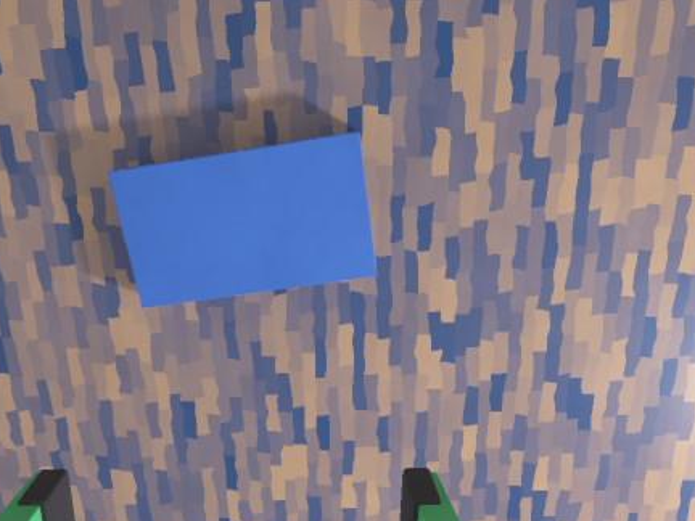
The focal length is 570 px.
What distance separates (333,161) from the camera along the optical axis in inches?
16.01

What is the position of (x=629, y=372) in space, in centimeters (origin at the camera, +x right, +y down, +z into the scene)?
(23.1, 9.3, 47.8)

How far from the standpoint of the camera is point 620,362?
1.561ft

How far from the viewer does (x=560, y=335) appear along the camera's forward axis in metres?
0.469

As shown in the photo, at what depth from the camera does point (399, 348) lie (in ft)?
1.539

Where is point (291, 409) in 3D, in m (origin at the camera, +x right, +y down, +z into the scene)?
(-0.048, 0.128, 0.479)

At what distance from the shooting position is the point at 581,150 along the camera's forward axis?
0.437m

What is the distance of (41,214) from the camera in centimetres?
43.8

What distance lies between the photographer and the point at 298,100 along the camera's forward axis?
0.424 m

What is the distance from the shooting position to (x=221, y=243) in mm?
418
